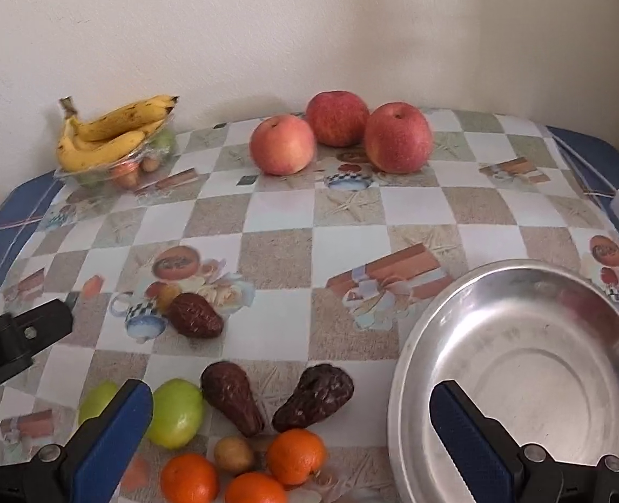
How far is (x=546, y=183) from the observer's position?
0.321 metres

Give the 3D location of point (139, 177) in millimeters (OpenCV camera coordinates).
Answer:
(-230, -107, 405)

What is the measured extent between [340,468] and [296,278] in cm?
14.8

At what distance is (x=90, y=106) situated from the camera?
43.1cm

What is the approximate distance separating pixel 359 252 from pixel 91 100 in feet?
1.637

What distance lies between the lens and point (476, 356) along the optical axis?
206mm

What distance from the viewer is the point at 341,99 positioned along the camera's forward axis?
355 mm

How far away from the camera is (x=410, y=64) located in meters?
0.392

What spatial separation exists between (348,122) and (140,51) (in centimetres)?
32.5

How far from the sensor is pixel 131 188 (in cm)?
39.4

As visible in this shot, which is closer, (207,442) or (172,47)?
(207,442)

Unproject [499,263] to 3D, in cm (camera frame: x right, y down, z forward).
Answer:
(14.1, 0.6, 21.6)

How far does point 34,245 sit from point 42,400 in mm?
260

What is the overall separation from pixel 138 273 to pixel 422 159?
30.6 cm

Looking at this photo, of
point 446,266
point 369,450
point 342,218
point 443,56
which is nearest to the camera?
point 369,450

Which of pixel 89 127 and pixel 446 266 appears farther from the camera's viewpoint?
pixel 89 127

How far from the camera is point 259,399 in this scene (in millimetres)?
206

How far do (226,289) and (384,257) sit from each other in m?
0.133

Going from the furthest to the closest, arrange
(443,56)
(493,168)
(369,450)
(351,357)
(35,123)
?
(35,123) → (443,56) → (493,168) → (351,357) → (369,450)

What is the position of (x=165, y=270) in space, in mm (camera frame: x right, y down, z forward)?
(-134, 16, 289)

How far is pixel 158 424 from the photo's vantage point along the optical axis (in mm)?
168

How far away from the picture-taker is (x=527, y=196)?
0.974 feet

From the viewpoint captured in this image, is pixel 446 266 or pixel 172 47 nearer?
pixel 446 266
